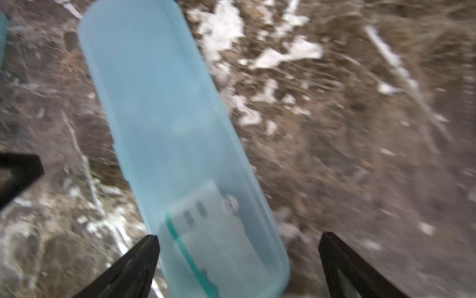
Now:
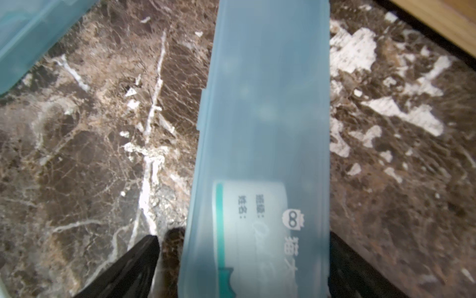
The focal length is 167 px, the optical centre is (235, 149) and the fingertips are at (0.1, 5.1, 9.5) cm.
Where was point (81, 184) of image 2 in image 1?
[73, 281]
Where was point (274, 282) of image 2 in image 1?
[239, 259]
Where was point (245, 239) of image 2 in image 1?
[202, 241]
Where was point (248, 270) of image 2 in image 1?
[216, 262]
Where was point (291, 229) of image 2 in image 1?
[232, 213]
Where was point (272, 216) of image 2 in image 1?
[214, 212]
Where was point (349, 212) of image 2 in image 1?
[282, 163]
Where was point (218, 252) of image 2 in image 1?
[189, 264]
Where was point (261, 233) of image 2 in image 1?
[212, 229]
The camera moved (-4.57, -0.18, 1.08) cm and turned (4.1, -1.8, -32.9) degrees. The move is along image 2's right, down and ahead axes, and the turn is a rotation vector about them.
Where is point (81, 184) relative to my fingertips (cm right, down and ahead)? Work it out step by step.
Same point in image 1: (73, 281)
Lens distortion: small, but non-square pixels can throw off triangulation
Estimated depth ≈ 11.6 cm
Right of the camera = (x − centre x) × depth ÷ focal length = (81 − 235) × 11.6 ÷ 167 = -10.7 cm
Down from the camera = (y − centre y) × depth ÷ focal length = (184 − 149) × 11.6 ÷ 167 = 2.4 cm
Offset = (right, down, depth) − fingertips = (-10.7, 2.4, 11.6) − (0.1, 5.1, 9.5) = (-10.8, -2.7, 2.1) cm
Between the fingers? no
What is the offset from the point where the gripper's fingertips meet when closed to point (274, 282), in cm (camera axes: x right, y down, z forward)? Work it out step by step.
Same point in image 1: (239, 259)
Lens distortion: small
With the camera's turn undone = (239, 259) rotated by (-4.1, 1.8, 32.9) degrees = (178, 261)
Shift in x = 178 − 274 = -96 px
Pixels from centre = 178 − 235 = -57 px
Depth = (focal length × move right − pixels from centre × move ahead) ÷ shift = (167 × (-4.57) − (-57) × 1.08) ÷ (-96) = (-763.19 − (-61.56)) ÷ (-96) = -701.63 ÷ (-96) = 7.3 cm
Right of the camera ≈ 1.7 cm
Down from the camera ≈ 5.4 cm
Offset = (right, down, depth) − fingertips = (1.7, 5.4, 7.3) − (0.1, 5.1, 9.5) = (1.6, 0.3, -2.2) cm
Between the fingers? yes
